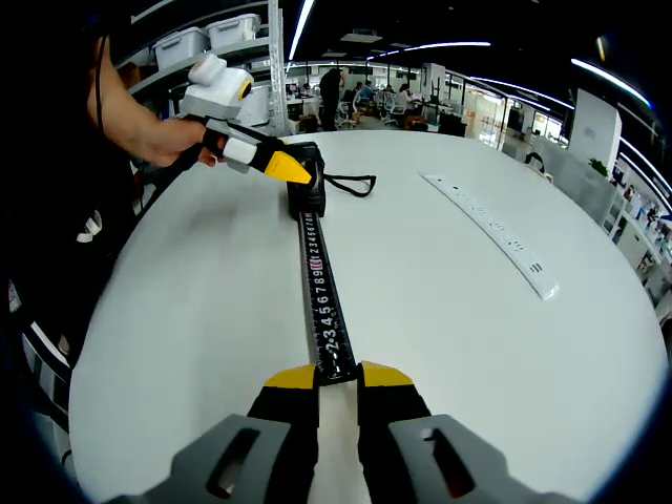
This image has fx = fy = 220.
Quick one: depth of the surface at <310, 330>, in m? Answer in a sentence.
From the viewpoint of this photo, the surface at <310, 330> is 0.161 m away.
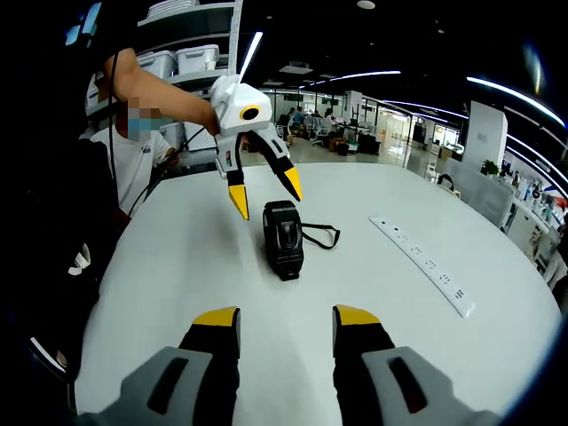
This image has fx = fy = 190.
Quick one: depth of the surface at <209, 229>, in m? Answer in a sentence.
From the viewpoint of this photo, the surface at <209, 229> is 0.345 m away.
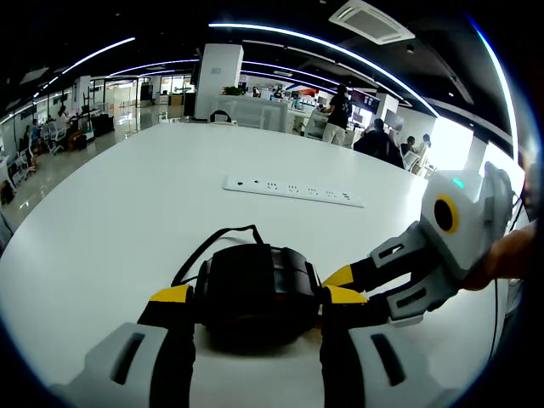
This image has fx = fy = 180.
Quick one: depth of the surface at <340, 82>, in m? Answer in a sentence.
From the viewpoint of this photo, the surface at <340, 82> is 4.970 m away.
